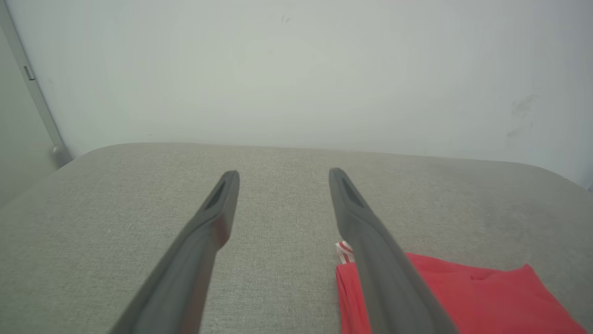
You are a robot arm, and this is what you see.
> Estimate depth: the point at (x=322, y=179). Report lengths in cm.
It's about 38.9 centimetres away.
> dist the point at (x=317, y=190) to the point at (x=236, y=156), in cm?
Roughly 18.6 centimetres.
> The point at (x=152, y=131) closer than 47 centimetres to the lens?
No.
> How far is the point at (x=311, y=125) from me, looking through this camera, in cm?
Around 67.4 centimetres.
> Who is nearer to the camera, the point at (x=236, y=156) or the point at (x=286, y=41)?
Looks like the point at (x=236, y=156).
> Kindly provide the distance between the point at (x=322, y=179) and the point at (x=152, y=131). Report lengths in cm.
Estimated: 56.6 centimetres.
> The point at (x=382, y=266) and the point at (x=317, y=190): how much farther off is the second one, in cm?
The point at (x=317, y=190) is 29.7 centimetres farther back.
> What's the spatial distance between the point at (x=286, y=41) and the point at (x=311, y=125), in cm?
About 23.1 centimetres, straight-line.
